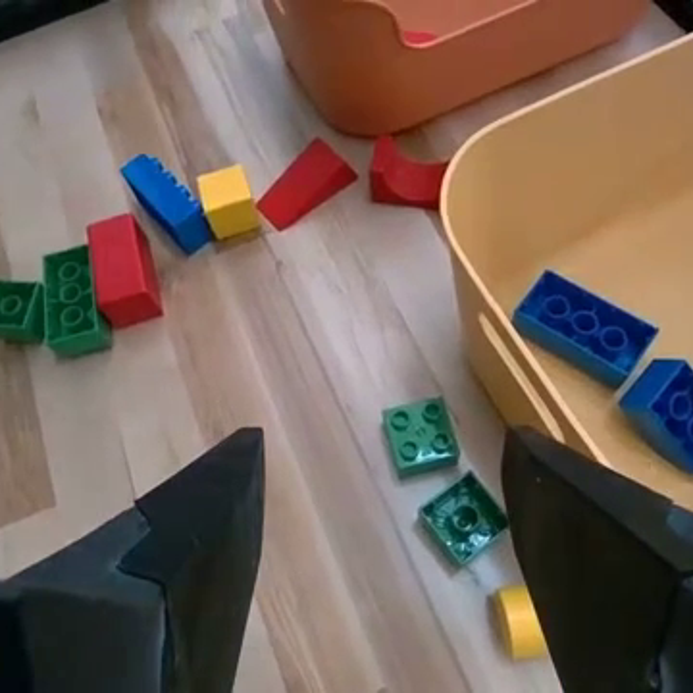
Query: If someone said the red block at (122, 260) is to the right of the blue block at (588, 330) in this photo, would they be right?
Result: no
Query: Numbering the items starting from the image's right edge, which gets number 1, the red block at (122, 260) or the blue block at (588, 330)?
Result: the blue block
